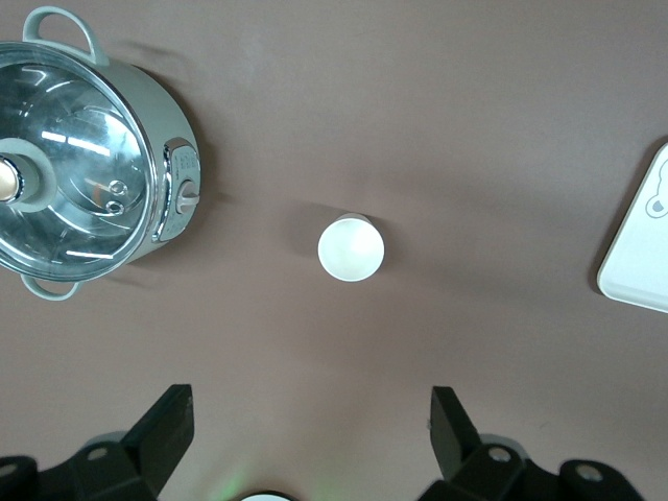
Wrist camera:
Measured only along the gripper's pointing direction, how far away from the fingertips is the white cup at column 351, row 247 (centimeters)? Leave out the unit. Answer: 31.9
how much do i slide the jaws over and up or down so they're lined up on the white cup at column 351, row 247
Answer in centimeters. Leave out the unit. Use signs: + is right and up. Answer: [2.6, 4.3]
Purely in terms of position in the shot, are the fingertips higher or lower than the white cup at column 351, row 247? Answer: lower
